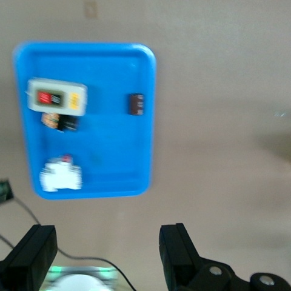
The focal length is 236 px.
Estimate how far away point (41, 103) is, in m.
0.433
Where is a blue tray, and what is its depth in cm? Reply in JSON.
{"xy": [138, 67], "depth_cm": 47.5}
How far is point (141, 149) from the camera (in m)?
0.528
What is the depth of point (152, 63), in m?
0.454
